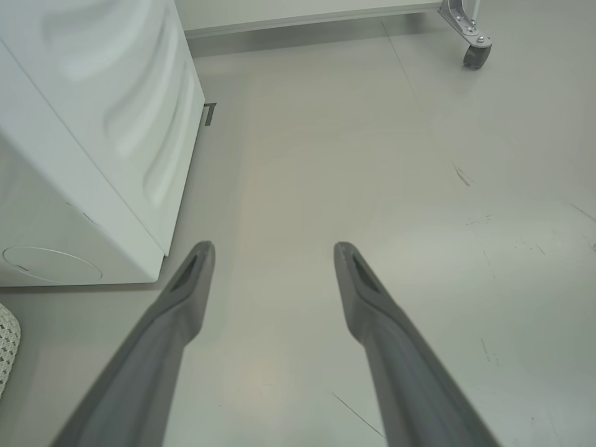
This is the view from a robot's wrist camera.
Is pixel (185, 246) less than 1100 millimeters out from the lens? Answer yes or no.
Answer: Yes.
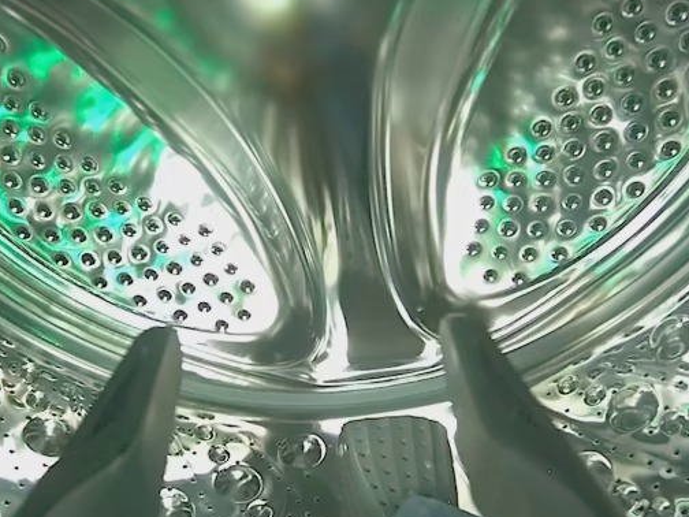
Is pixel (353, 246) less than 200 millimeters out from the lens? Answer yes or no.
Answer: No.
